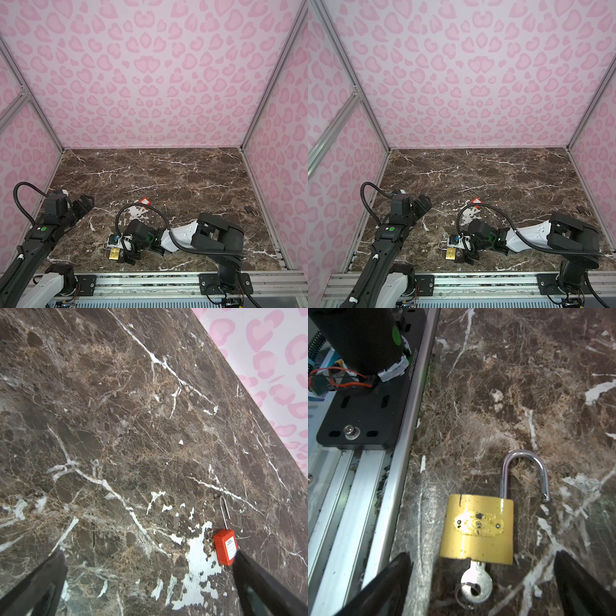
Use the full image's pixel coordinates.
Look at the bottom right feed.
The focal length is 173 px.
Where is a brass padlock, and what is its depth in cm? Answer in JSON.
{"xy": [476, 526], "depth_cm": 11.2}
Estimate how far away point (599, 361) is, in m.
0.194
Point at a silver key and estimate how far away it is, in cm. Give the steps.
Pixel: (476, 583)
Endpoints: (461, 580), (492, 585)
Span in the image = √((492 − 461)² + (585 − 580)²) = 31 px
True span ≈ 2.0 cm
Distance from the camera = focal length × true span ÷ span in the image = 173 × 2.0 ÷ 31 = 11.2 cm
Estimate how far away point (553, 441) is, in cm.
15.6
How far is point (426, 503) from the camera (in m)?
0.138
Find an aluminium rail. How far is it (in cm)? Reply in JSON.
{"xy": [385, 494], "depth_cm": 14.2}
